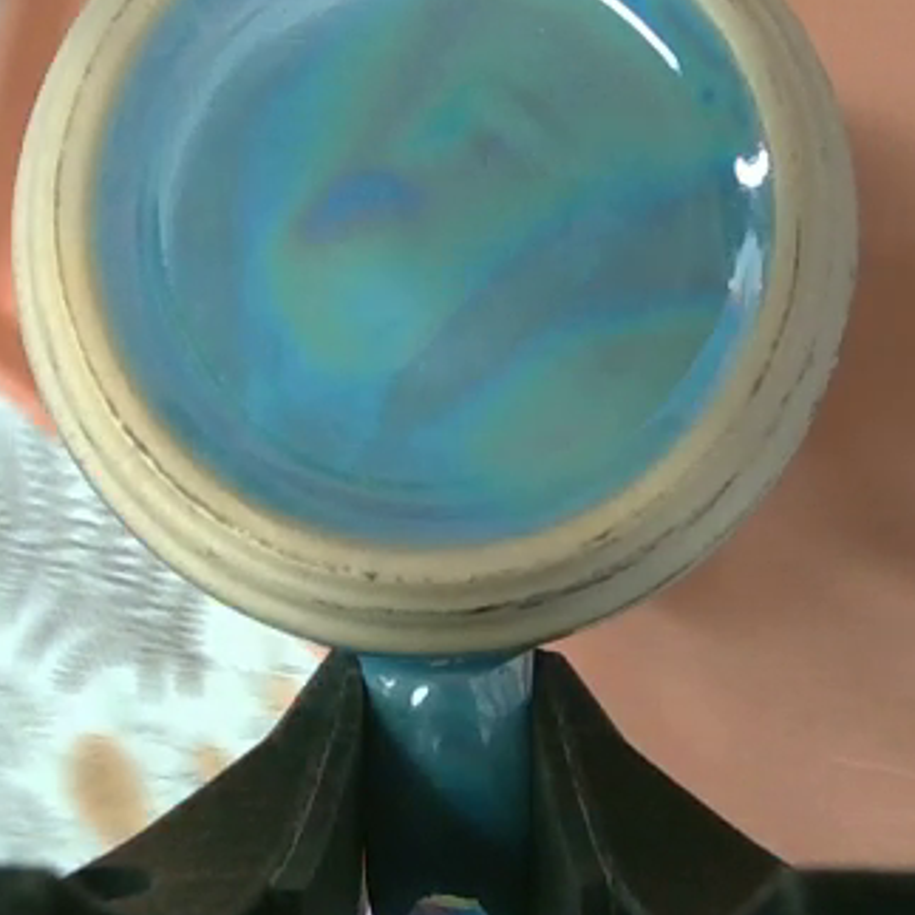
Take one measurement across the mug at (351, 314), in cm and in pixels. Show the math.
Actual span: about 7.6 cm
Edge pixels: (29, 130), (730, 530)
Span in pixels = sqrt((730 - 29)^2 + (530 - 130)^2) = 807 px
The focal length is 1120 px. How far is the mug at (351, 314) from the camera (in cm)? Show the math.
Depth = focal length * actual span / span in pixels = 1120 * 7.6 / 807 = 10.5 cm
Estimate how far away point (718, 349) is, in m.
0.102
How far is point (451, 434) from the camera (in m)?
0.103
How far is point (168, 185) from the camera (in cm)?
10.5
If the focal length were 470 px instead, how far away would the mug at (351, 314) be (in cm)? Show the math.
Depth = focal length * actual span / span in pixels = 470 * 7.6 / 807 = 4.4 cm
